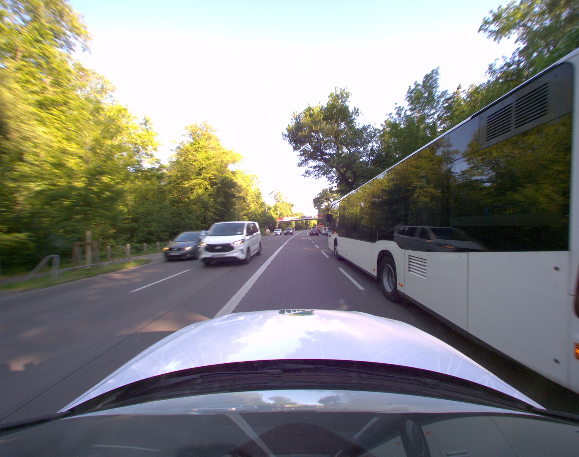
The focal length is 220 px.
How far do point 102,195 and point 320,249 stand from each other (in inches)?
477

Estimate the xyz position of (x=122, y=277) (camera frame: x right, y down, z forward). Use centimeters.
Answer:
(-589, 172, 745)

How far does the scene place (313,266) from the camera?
872cm

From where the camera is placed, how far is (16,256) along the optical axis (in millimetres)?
9173

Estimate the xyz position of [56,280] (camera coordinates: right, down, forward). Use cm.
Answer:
(-778, 172, 711)

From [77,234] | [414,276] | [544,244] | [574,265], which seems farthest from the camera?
[77,234]

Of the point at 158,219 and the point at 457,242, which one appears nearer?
the point at 457,242

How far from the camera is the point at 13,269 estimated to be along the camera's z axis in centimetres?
937

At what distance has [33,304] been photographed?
4.94 meters

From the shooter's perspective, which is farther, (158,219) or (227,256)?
(158,219)

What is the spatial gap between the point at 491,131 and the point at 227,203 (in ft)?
118

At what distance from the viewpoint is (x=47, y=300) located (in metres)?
5.08

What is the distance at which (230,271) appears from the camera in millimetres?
7806

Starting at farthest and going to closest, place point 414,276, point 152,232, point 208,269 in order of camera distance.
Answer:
point 152,232
point 208,269
point 414,276

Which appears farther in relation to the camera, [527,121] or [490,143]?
[490,143]

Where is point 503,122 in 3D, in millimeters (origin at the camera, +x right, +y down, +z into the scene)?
(1953, -963, 2011)

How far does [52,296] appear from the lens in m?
5.38

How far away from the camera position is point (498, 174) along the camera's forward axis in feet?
7.00

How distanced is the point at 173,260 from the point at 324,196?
6260cm

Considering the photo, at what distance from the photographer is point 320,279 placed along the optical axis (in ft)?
21.3

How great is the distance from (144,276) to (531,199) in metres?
9.31

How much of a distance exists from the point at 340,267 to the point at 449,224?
5857 millimetres

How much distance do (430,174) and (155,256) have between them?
16019mm
